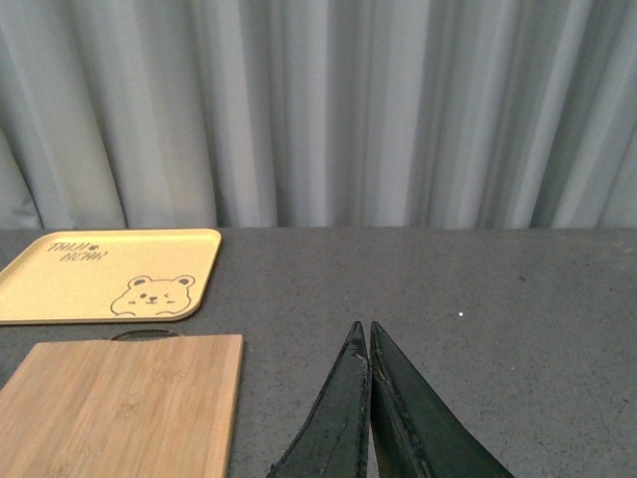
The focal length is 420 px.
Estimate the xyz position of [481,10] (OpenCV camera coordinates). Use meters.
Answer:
(0.240, -0.336, 0.603)

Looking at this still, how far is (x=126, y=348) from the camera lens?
469mm

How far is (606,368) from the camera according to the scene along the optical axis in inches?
17.95

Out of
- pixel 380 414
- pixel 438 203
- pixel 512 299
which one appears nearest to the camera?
pixel 380 414

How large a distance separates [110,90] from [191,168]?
166 millimetres

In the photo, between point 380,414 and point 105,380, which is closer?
point 380,414

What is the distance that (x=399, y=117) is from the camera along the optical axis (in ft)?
2.198

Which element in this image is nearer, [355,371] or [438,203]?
[355,371]

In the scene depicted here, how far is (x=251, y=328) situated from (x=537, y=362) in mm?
338

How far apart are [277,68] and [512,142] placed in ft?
1.369

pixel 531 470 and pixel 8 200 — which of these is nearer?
pixel 531 470

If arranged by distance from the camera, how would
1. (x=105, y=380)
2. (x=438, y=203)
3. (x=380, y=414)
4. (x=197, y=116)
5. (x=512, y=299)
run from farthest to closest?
(x=438, y=203)
(x=197, y=116)
(x=512, y=299)
(x=105, y=380)
(x=380, y=414)

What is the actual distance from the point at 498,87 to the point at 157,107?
0.526m

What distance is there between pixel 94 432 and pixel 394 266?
0.436m

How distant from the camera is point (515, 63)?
2.106ft

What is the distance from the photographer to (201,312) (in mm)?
548

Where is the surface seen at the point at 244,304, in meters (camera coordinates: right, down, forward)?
(-0.100, 0.089, 0.560)

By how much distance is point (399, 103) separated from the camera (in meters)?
0.659

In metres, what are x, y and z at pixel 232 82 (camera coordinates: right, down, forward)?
(-0.132, -0.239, 0.631)

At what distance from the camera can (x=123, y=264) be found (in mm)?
644

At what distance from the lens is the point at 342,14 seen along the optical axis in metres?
0.606

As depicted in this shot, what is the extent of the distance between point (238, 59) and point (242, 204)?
0.241m

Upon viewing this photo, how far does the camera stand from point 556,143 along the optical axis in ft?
2.319
